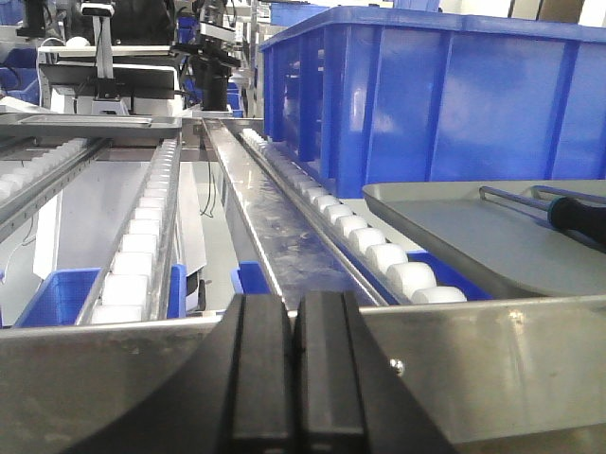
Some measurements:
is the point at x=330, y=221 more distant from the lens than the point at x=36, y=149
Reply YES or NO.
NO
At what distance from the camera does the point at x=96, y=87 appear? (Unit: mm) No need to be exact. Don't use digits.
one thousand four hundred ninety-nine millimetres
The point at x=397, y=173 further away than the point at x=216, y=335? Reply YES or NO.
YES
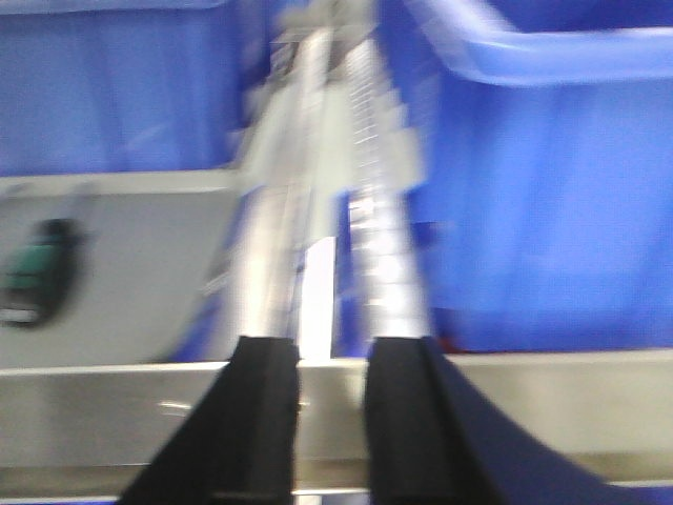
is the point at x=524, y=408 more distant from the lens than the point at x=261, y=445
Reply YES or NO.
YES
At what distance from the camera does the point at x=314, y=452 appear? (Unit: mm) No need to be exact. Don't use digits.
two hundred seventy-six millimetres
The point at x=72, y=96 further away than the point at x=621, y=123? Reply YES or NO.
YES
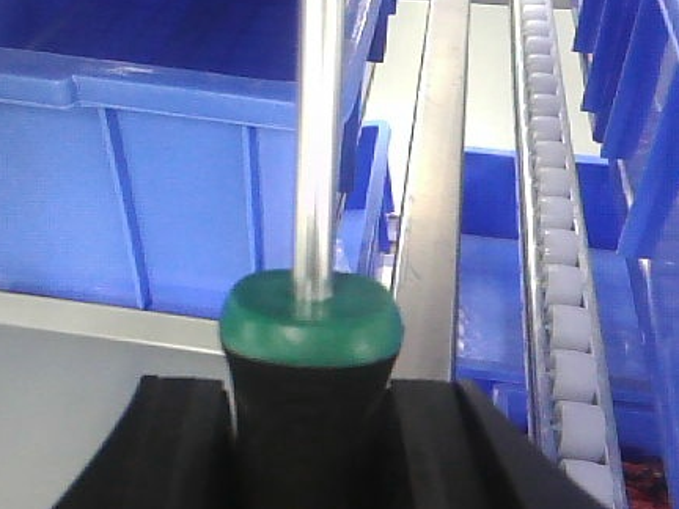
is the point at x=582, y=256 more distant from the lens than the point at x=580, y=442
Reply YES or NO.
YES
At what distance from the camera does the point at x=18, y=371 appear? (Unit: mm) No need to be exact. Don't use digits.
four hundred thirteen millimetres
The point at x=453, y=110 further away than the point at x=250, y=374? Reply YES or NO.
YES
